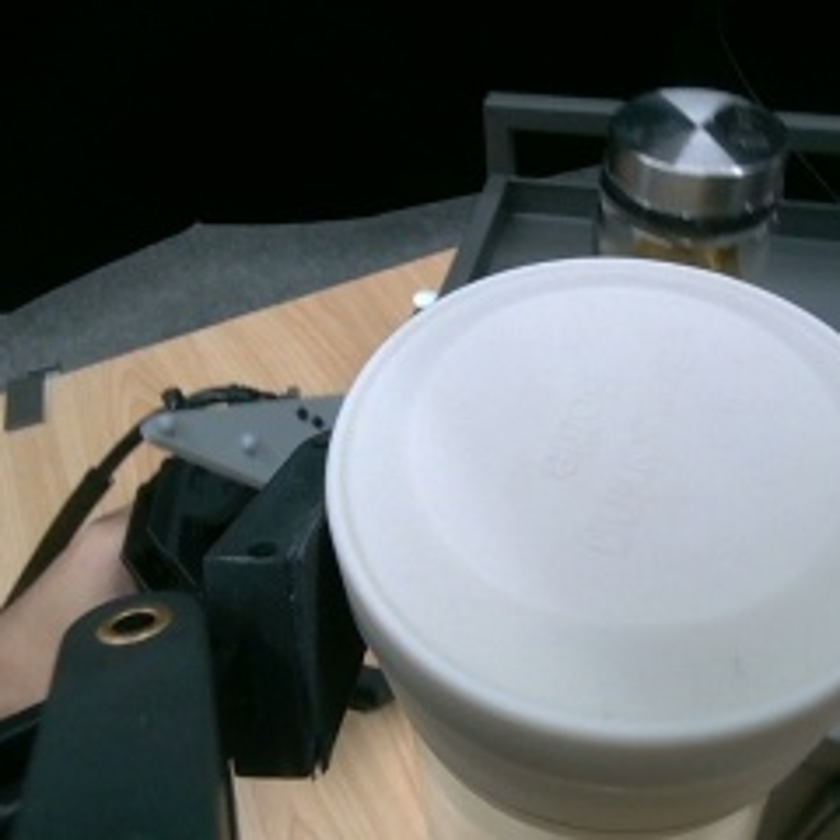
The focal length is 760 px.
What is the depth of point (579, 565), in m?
0.063
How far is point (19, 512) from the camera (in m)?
0.372
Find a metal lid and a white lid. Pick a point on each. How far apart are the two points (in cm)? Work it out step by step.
Metal lid: at (691, 166), depth ≈ 22.6 cm
White lid: at (635, 498), depth ≈ 6.8 cm
Gap in the image plane ≈ 9.1 cm
Depth gap = 22.6 − 6.8 = 15.8 cm
Straight-line distance = √(gap in the image plane² + depth gap²) = √(9.1² + 15.8²) = 18.2 cm
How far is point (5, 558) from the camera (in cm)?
35.4
